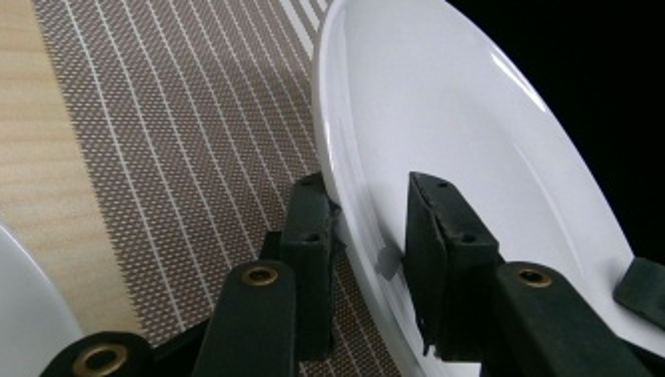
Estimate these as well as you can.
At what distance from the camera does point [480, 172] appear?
About 20.3 centimeters
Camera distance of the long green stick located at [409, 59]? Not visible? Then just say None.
None
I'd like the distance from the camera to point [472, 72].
About 21.5 centimeters
